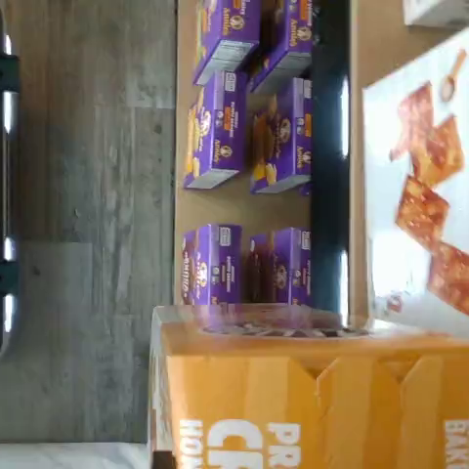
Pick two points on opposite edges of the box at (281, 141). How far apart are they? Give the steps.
Real span ≈ 15.3 cm
Edges: (281, 90), (281, 191)
Span in pixels = 191 - 90 = 101 px
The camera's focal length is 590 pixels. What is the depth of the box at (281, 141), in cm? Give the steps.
Depth = focal length × real span / span in pixels = 590 × 15.3 / 101 = 89.4 cm
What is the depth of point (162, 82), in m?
1.086
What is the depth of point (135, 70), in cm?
107.9
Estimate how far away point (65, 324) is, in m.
1.030
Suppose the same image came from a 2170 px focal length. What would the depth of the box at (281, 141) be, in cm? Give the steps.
Depth = focal length × real span / span in pixels = 2170 × 15.3 / 101 = 328.7 cm
